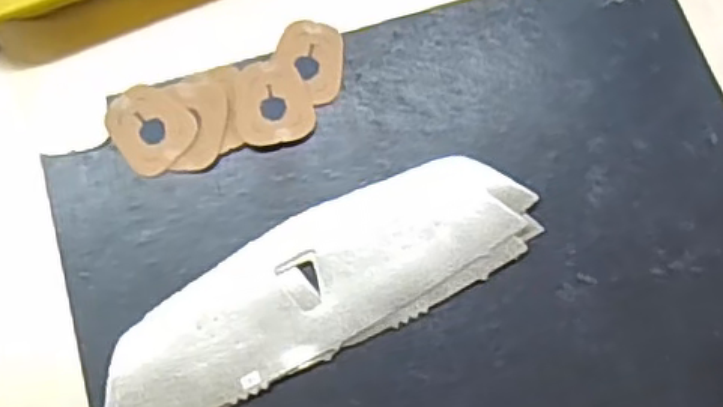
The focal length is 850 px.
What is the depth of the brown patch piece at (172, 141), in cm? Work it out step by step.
Edges: (116, 96), (179, 159)
Real span ≈ 3.9 cm
Apparent span = √((179 - 116)² + (159 - 96)²) = 89 px
Distance = focal length · real span / apparent span = 850 · 3.9 / 89 = 37.2 cm
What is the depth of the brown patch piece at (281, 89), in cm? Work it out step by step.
Edges: (271, 61), (271, 147)
Real span ≈ 3.8 cm
Apparent span = 147 - 61 = 86 px
Distance = focal length · real span / apparent span = 850 · 3.8 / 86 = 37.6 cm
